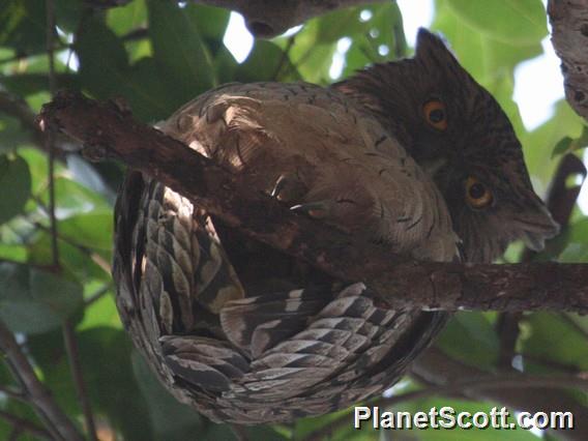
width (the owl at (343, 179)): 21.1 cm
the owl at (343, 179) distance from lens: 91.6 cm
